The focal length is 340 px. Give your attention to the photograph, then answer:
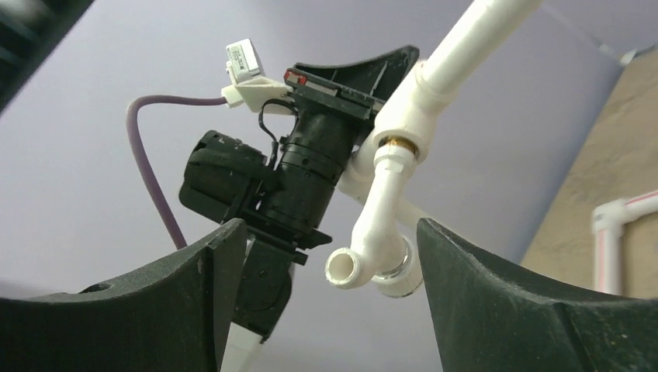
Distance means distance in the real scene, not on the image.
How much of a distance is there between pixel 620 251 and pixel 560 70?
408mm

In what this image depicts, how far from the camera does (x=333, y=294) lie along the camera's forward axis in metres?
0.610

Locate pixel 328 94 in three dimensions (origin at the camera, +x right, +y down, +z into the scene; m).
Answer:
(-0.006, -0.083, 0.287)

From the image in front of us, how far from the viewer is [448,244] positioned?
0.366ft

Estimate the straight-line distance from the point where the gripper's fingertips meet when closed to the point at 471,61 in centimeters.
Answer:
12.4

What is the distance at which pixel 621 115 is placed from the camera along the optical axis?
59.1 cm

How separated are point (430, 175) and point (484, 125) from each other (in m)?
0.149

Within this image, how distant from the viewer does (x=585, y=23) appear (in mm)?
661

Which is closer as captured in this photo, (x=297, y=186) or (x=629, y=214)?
(x=297, y=186)

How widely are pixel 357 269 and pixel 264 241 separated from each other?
0.363 ft

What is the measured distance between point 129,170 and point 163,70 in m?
0.186

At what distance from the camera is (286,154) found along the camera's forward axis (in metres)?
0.291

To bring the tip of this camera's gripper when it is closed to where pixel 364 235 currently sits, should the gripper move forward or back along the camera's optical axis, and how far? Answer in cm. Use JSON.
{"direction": "forward", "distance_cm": 4.3}

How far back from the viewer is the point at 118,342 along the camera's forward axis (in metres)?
0.062

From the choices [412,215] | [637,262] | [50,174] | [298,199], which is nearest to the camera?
[298,199]

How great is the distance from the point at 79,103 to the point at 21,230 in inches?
9.22

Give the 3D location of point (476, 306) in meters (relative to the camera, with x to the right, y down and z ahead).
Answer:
(0.037, 0.030, 0.088)

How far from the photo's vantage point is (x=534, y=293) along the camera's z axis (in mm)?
69

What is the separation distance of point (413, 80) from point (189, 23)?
0.547 m

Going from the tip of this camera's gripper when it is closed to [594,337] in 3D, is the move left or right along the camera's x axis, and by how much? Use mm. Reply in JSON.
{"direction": "right", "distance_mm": 42}

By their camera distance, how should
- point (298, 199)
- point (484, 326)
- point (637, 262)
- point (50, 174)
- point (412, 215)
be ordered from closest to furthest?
point (484, 326) → point (298, 199) → point (412, 215) → point (637, 262) → point (50, 174)

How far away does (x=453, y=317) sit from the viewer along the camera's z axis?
105 millimetres

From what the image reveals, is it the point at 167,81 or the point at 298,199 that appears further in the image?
the point at 167,81

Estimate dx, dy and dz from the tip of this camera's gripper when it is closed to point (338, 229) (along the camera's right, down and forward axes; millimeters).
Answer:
(8, 54, 461)

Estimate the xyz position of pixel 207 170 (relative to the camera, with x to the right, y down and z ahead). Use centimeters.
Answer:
(-10.3, -1.7, 27.0)

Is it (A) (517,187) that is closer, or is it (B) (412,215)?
(B) (412,215)

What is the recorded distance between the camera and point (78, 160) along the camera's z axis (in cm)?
57.3
